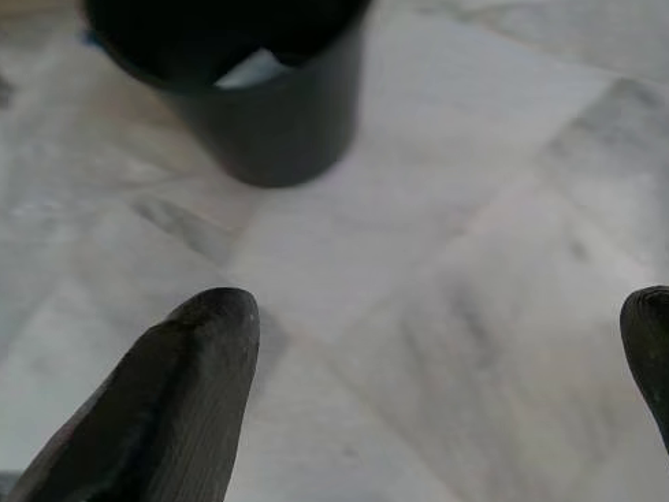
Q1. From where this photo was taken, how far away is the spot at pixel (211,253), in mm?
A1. The range from the camera to the spot at pixel (211,253) is 788mm.

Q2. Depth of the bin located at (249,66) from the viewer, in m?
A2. The bin located at (249,66) sits 0.858m from the camera.

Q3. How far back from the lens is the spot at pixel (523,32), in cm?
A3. The spot at pixel (523,32) lies at roughly 83.8cm from the camera.

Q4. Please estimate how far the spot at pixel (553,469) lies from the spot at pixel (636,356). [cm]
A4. Between the spot at pixel (553,469) and the spot at pixel (636,356), the distance is 66.6cm.

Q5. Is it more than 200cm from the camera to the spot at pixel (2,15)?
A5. No.

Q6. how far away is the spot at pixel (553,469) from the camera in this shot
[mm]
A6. From where the picture was taken, the spot at pixel (553,469) is about 672mm away.

